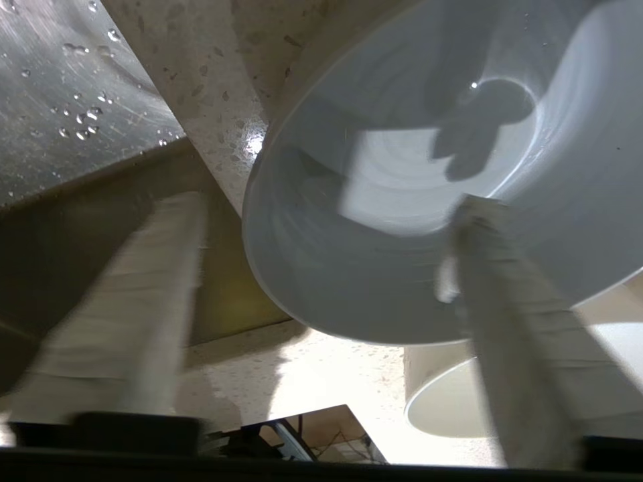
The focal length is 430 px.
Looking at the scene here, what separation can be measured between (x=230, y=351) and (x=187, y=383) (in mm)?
42

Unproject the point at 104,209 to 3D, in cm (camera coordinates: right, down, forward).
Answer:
(-22.1, -3.2, 42.0)

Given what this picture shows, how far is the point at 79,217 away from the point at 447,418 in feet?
1.270

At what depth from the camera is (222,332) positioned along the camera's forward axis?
26.5 cm

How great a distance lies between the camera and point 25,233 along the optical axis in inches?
16.97

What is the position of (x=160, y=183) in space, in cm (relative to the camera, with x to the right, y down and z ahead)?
(-15.7, -5.6, 40.8)

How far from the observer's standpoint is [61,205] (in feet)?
1.372

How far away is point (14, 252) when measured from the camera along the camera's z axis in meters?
0.443

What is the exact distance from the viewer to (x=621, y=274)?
0.145m

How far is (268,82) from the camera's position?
0.443 ft

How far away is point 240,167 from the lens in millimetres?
157

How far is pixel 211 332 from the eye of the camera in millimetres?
268

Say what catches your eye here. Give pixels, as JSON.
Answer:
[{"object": "pale blue-grey bowl", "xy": [390, 201]}, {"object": "counter", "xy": [230, 73]}]

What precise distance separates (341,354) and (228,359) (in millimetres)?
69
